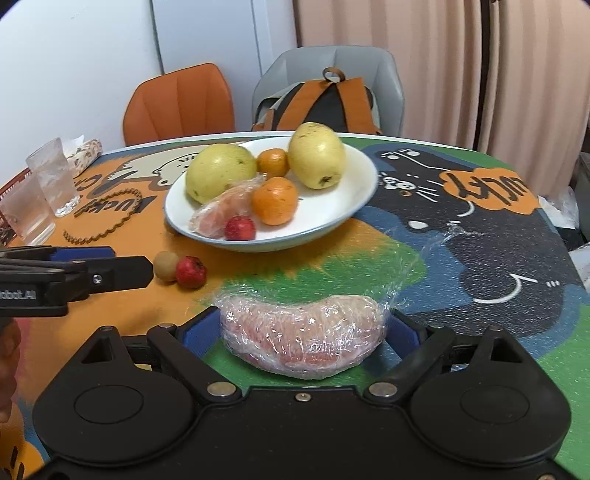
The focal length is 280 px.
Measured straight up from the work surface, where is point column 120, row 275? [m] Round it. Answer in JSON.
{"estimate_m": 0.07}

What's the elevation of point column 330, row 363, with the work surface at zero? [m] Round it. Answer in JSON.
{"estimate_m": 0.04}

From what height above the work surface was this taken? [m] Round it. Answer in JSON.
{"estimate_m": 0.16}

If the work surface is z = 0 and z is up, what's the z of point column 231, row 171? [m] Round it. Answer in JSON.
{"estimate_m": 0.05}

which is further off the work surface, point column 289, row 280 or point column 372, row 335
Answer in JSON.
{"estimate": "point column 372, row 335"}

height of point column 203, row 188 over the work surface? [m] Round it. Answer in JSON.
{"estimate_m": 0.04}

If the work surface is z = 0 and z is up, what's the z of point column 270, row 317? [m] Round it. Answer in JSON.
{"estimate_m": 0.05}

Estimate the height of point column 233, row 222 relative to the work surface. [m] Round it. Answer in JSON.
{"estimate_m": 0.03}

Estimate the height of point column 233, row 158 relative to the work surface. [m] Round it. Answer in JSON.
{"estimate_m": 0.06}

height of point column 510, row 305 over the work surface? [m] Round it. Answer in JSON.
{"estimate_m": 0.00}

